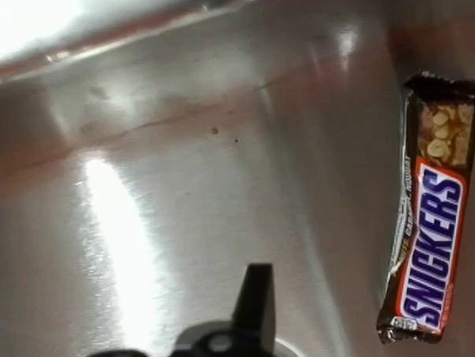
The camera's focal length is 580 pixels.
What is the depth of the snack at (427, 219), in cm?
28.0
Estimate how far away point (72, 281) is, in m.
0.297
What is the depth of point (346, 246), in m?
0.288
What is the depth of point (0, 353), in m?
0.311
